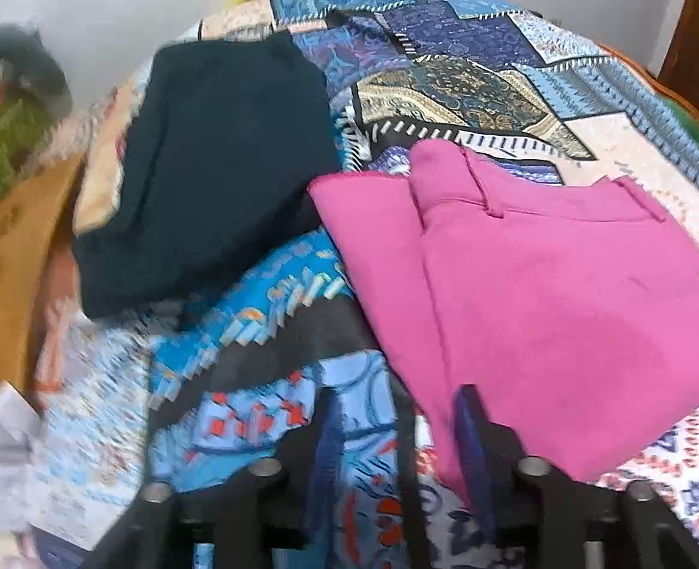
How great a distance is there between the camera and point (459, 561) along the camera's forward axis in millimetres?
73

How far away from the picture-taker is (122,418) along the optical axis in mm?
229

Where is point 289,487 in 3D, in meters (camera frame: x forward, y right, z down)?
(0.070, -0.014, 0.043)

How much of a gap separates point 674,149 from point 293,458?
46.2 centimetres

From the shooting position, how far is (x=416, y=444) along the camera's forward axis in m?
0.098

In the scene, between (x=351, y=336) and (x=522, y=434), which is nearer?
(x=522, y=434)

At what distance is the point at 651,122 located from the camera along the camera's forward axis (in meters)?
0.301

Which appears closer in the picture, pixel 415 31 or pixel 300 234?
pixel 300 234

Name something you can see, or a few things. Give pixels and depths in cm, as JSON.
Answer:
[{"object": "pink pants", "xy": [543, 303], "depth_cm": 12.9}, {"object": "folded dark teal garment", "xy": [213, 176], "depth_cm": 27.8}]

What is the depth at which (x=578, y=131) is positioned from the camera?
32.3cm

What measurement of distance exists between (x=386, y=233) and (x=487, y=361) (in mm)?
75

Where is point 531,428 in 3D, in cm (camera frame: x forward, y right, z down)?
(10.1, 5.8, 4.6)

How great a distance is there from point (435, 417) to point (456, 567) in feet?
0.153

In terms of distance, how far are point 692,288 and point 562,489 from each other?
19.0cm

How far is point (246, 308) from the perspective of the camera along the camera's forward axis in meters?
0.197

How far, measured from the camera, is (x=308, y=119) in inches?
11.05

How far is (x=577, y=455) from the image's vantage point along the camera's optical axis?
0.305 feet

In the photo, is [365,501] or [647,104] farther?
[647,104]
